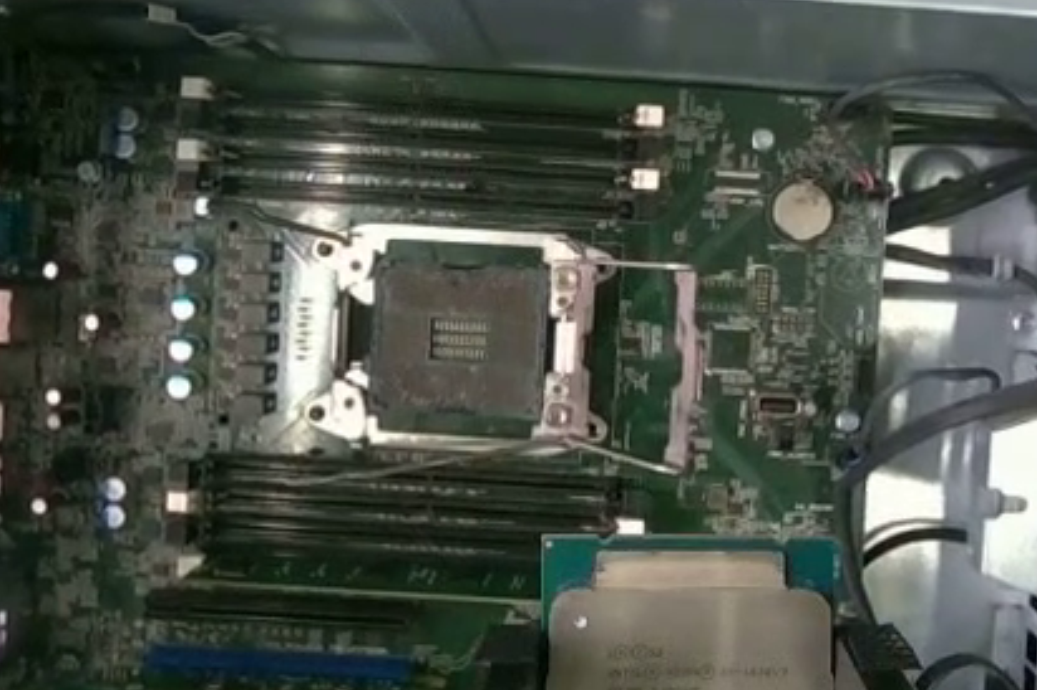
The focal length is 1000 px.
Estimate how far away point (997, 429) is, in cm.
26.6
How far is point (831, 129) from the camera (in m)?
0.345
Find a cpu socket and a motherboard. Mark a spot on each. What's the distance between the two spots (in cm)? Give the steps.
Cpu socket: pixel (466, 326), depth ≈ 34.0 cm
Motherboard: pixel (320, 338), depth ≈ 34.1 cm
Gap in the image plane ≈ 5.1 cm
Depth gap = 34.1 - 34.0 = 0.1 cm
Distance = √(gap in the image plane² + depth gap²) = √(5.1² + 0.1²) = 5.1 cm
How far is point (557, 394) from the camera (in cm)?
33.9
